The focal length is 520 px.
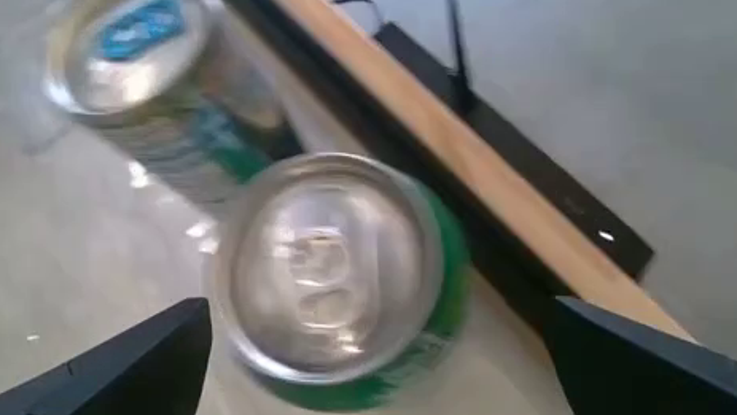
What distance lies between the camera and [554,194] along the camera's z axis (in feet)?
0.796

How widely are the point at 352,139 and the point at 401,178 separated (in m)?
0.151

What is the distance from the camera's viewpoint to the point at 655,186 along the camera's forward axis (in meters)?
0.240

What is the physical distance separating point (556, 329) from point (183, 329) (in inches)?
2.83

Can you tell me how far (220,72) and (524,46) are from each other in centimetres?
18.7

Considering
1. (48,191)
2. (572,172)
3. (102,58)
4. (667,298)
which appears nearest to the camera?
(102,58)

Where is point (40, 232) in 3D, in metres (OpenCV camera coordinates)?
(-0.191, 0.015, 0.286)

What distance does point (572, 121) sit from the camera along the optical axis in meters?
0.257

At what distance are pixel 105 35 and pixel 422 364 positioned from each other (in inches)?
4.77

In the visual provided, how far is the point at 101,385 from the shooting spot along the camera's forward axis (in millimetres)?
64

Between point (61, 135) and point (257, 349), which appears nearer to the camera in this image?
point (257, 349)

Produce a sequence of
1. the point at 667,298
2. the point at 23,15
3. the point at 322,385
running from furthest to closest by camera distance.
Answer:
the point at 23,15 > the point at 667,298 > the point at 322,385

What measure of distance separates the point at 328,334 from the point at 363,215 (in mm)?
29

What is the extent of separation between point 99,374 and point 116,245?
0.753 ft

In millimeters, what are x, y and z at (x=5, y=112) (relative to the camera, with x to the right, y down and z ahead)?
(-239, -63, 325)

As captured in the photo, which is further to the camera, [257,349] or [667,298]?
[667,298]

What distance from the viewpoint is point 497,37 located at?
0.283m

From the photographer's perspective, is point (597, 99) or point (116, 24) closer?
point (116, 24)

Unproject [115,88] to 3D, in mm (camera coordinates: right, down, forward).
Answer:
(-66, -31, 132)

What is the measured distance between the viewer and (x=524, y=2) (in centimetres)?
28.9

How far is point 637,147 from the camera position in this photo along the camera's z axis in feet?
0.816

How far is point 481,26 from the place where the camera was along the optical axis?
287 mm

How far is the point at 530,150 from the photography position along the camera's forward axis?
0.253 meters
